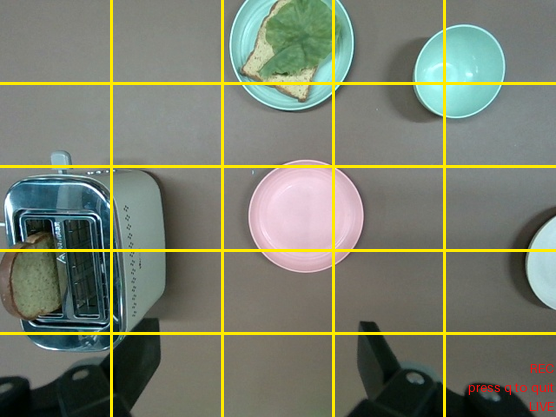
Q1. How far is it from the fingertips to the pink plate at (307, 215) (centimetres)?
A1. The pink plate at (307, 215) is 44.8 centimeters away.

